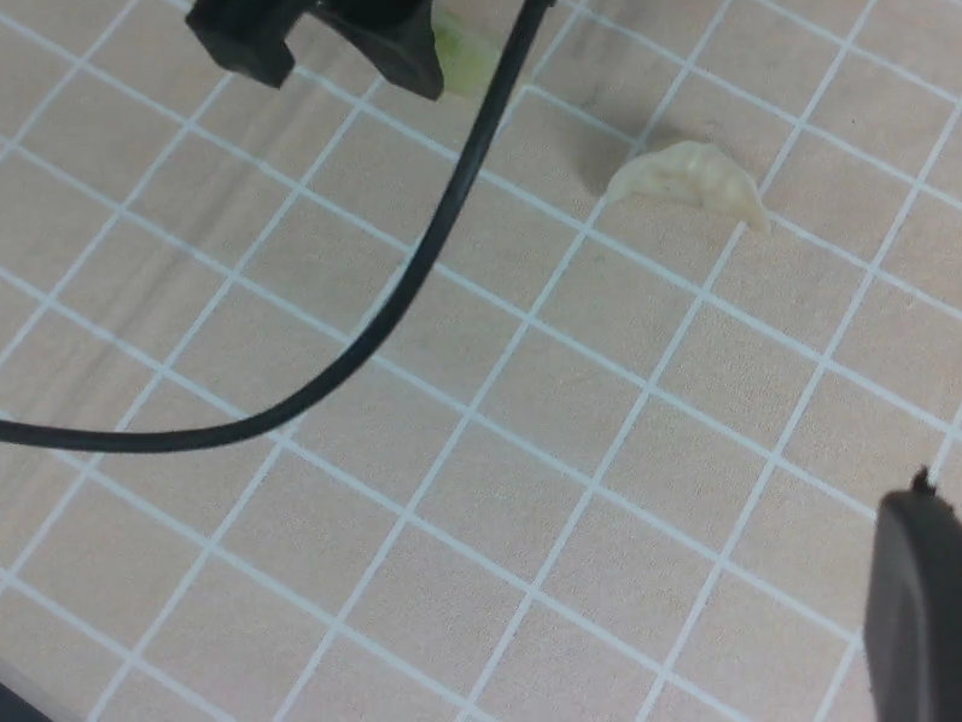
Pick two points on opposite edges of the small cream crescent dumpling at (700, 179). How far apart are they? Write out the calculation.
Actual span ≈ 4.7 cm
Edges: (625, 165), (757, 191)
Apparent span = √((757 - 625)² + (191 - 165)²) = 135 px
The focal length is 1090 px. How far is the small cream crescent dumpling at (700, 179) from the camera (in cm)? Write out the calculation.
Distance from the camera = focal length × actual span / apparent span = 1090 × 4.7 / 135 = 37.9 cm
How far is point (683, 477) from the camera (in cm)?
37.0
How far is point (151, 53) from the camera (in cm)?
41.7
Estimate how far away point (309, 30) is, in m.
0.423
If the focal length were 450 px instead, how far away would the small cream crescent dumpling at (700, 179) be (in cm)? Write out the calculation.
Distance from the camera = focal length × actual span / apparent span = 450 × 4.7 / 135 = 15.7 cm
